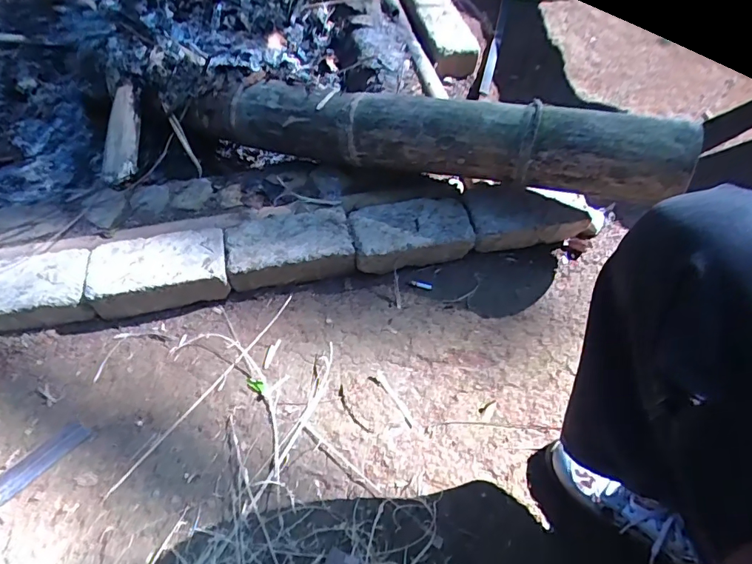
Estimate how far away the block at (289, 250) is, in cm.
81.8
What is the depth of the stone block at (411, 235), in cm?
83.1
